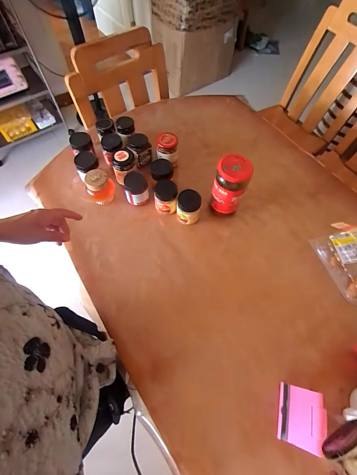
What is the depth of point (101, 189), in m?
0.67
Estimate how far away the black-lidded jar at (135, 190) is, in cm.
71.1
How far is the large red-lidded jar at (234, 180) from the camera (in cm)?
63.5
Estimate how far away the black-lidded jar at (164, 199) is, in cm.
69.8
